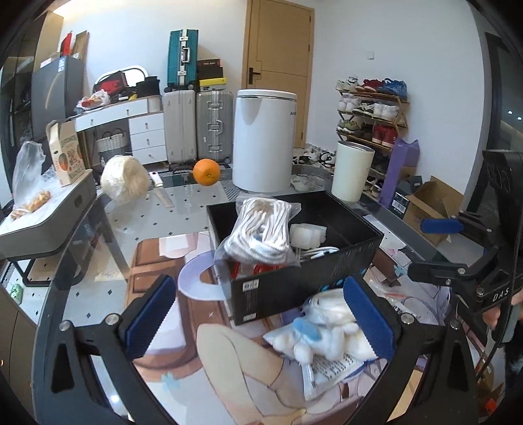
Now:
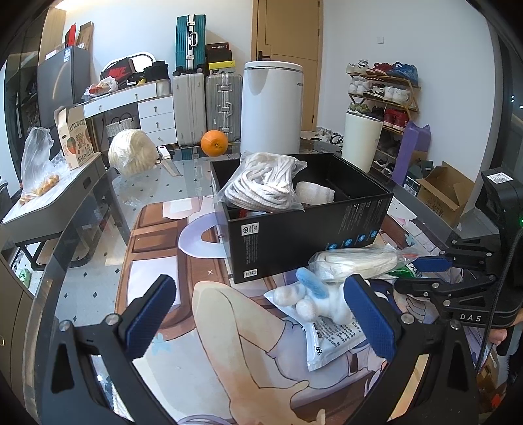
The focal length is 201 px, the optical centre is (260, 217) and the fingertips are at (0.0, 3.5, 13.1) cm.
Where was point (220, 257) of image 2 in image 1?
[220, 299]
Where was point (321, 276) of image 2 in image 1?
[314, 320]
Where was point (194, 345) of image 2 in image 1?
[203, 382]
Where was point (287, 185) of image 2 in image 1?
[285, 243]
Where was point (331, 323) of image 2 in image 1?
[324, 359]
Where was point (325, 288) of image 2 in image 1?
[318, 332]
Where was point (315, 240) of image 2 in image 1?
[309, 286]
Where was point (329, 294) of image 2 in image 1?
[322, 336]
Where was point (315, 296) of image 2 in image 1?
[310, 339]
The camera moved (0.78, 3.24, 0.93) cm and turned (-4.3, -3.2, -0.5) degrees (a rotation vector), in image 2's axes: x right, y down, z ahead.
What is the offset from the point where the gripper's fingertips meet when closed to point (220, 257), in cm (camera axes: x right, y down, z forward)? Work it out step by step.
Same point in image 1: (220, 299)
Lens distortion: too large to triangulate
Estimated depth ≈ 20.3 cm
Right of the camera ≈ -4.2 cm
Down from the camera ≈ 4.2 cm
Offset = (right, down, depth) - fingertips = (-4.2, 4.2, 20.3) - (0.0, 3.5, 13.1) = (-4.2, 0.7, 7.2) cm
Would the fingertips close on that exact spot? no
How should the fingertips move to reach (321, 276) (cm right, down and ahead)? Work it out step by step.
Same point in image 1: (314, 320)
Lens distortion: too large to triangulate
Estimated depth ≈ 14.5 cm
Right of the camera ≈ 4.7 cm
Down from the camera ≈ 4.5 cm
Offset = (right, down, depth) - fingertips = (4.7, 4.5, 14.5) - (0.0, 3.5, 13.1) = (4.7, 1.0, 1.4) cm
Would the fingertips close on that exact spot? maybe
